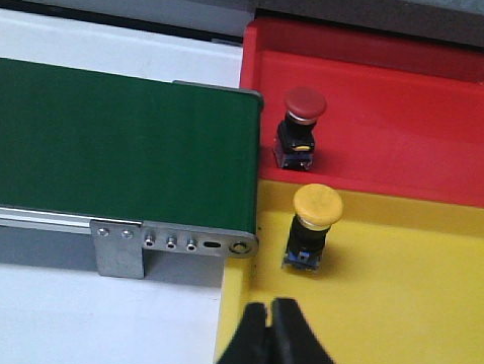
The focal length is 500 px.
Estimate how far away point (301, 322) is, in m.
0.103
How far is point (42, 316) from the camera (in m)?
0.356
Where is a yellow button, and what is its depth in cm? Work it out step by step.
Location: (317, 201)
Edge pixels: (294, 205), (342, 205)
Size in the image = 342 − 294 = 48 px
True size ≈ 3.6 cm
Distance = focal length × true size ÷ size in the image = 500 × 3.6 ÷ 48 = 37.5 cm
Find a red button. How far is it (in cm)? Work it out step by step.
Location: (306, 103)
Edge pixels: (284, 97), (325, 107)
Size in the image = √((325 − 284)² + (107 − 97)²) = 42 px
True size ≈ 3.6 cm
Distance = focal length × true size ÷ size in the image = 500 × 3.6 ÷ 42 = 42.9 cm
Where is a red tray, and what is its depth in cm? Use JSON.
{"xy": [422, 122], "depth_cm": 56.2}
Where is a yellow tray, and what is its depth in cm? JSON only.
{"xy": [454, 312], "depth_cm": 41.0}
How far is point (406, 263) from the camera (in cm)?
43.5
